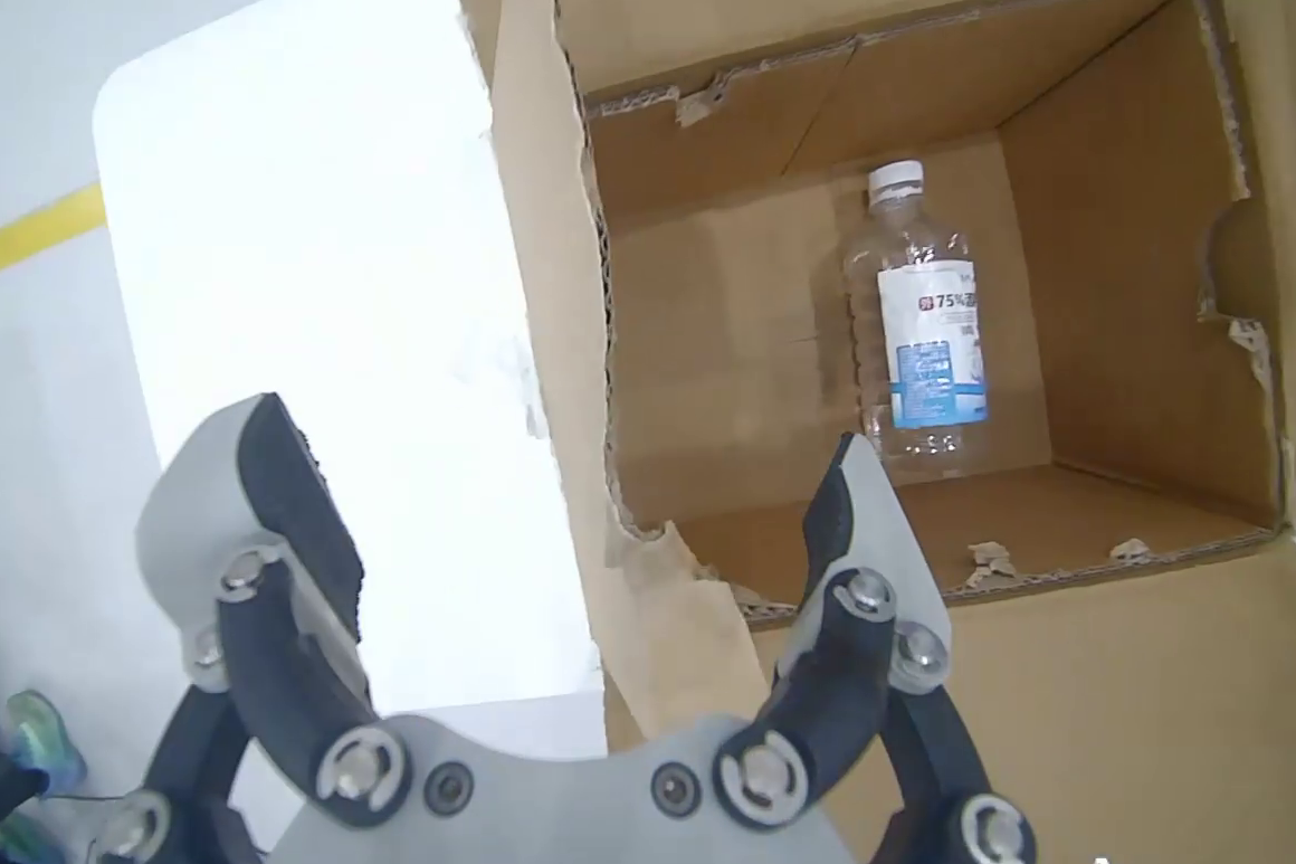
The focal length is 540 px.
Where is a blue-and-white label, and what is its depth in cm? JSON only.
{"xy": [927, 302], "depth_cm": 29.3}
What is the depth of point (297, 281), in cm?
42.4
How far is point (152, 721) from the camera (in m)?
1.20
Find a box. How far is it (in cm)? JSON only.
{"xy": [759, 11], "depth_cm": 20.2}
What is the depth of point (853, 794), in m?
0.20
